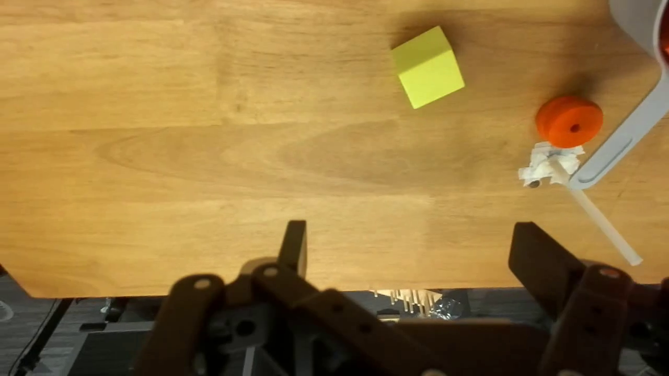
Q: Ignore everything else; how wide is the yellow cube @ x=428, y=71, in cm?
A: Something like 3.4 cm.
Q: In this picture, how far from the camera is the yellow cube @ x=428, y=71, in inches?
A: Estimated at 9.1 in.
